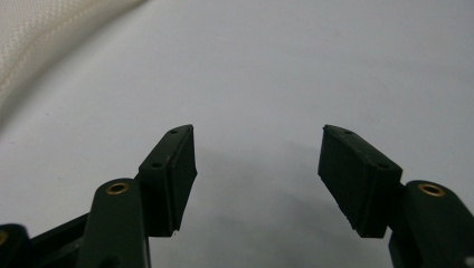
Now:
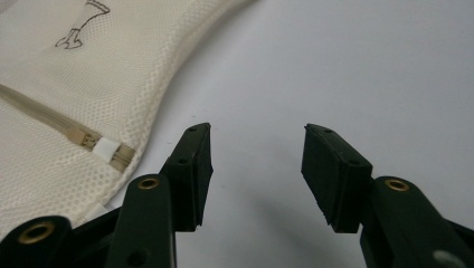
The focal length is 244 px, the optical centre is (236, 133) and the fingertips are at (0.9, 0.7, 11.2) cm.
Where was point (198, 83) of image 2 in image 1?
[59, 81]
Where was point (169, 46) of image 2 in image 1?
[14, 42]
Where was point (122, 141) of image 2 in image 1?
out of view
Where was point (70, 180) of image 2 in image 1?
out of view
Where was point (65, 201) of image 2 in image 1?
out of view
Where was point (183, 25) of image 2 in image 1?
[36, 22]
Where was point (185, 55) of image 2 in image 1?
[39, 53]
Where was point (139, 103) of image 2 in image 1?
out of view
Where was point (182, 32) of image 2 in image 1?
[35, 30]
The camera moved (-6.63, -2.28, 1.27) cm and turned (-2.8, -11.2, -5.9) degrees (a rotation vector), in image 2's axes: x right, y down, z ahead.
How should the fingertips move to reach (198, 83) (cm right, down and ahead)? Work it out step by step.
Same point in image 1: (59, 81)
Lens distortion: small
Corrected for the turn = (59, 81) rotated by (2.8, 11.2, 5.9) degrees = (128, 61)
Disparity in x = 128 - 198 = -70 px
Pixels from centre = 128 - 236 = -108 px
Depth = (focal length × move right - pixels from centre × move ahead) / disparity = (244 × (-6.63) - (-108) × 1.27) / (-70) = (-1617.72 - (-137.16)) / (-70) = -1480.56 / (-70) = 21.2 cm
Right of the camera = (x - centre x) × depth / focal length = (198 - 236) × 21.2 / 244 = -3.3 cm
Down from the camera = (y - centre y) × depth / focal length = (83 - 133) × 21.2 / 244 = -4.3 cm
Offset = (right, down, depth) - fingertips = (-3.3, -4.3, 21.2) - (0.9, 0.7, 11.2) = (-4.2, -5.0, 10.0) cm
If I closed now, would that point be between the fingertips? no
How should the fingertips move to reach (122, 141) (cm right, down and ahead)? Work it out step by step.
Same point in image 1: out of view, so can't triangulate
Estimated depth ≈ 17.7 cm
Right of the camera = (x - centre x) × depth / focal length = (122 - 236) × 17.7 / 244 = -8.3 cm
Down from the camera = (y - centre y) × depth / focal length = (141 - 133) × 17.7 / 244 = 0.6 cm
Offset = (right, down, depth) - fingertips = (-8.3, 0.6, 17.7) - (0.9, 0.7, 11.2) = (-9.2, -0.1, 6.5) cm
If I closed now, would that point be between the fingertips? no
